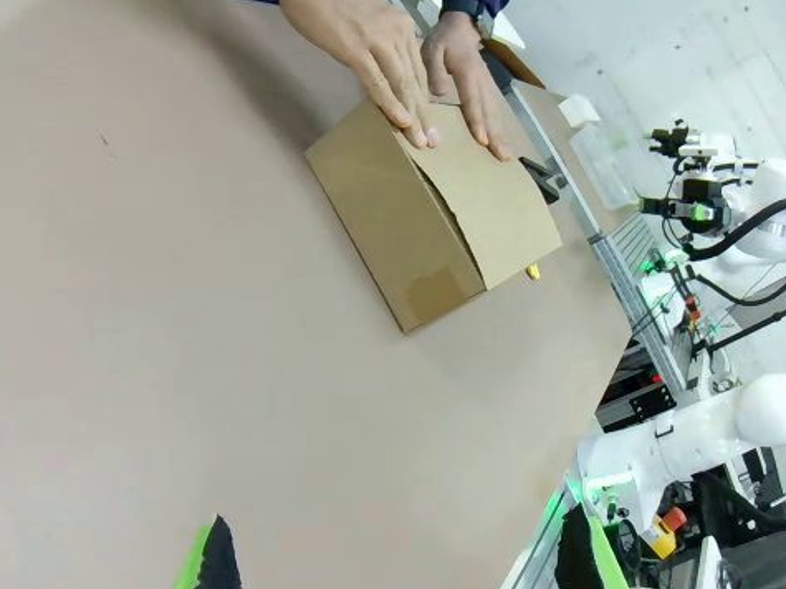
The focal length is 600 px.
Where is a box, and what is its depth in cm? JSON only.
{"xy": [434, 207], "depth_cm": 44.3}
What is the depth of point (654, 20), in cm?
261.7
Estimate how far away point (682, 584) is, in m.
1.04
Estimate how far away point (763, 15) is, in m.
2.28
